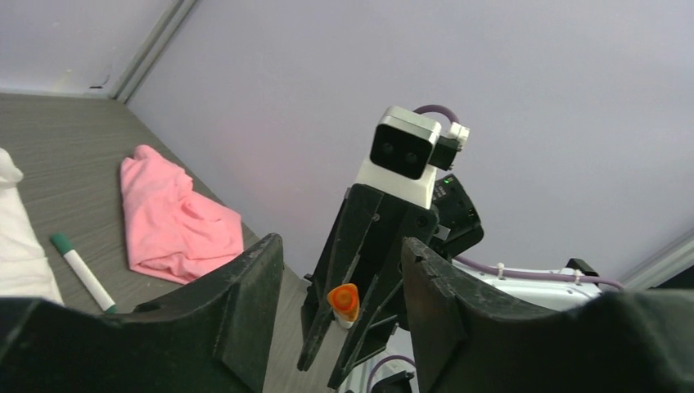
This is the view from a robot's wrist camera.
Out of the point at (x=27, y=74) and the point at (x=198, y=160), the one further from the camera is the point at (x=198, y=160).
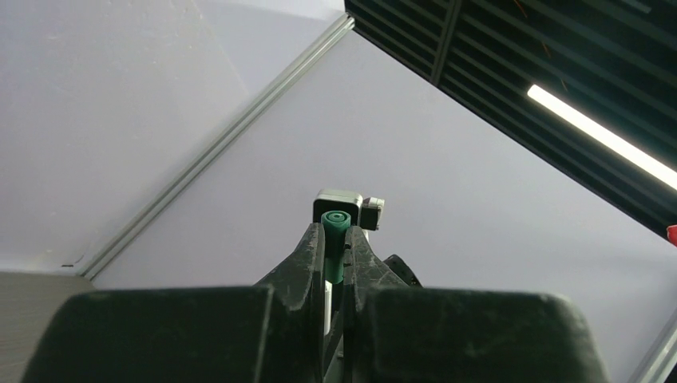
Out of the point at (x=247, y=203) and the point at (x=571, y=166), the one further from the camera is the point at (x=571, y=166).
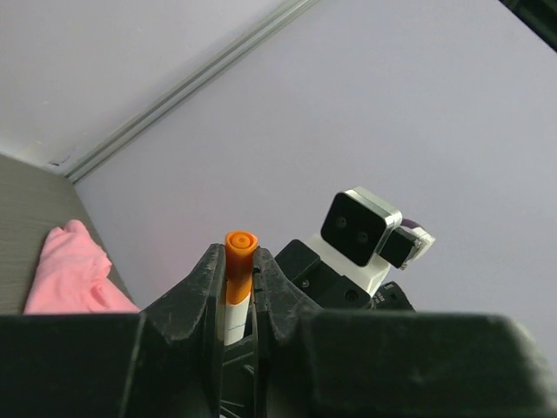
Out of the point at (x=251, y=390) and the point at (x=144, y=103), the one further from the camera is the point at (x=144, y=103).
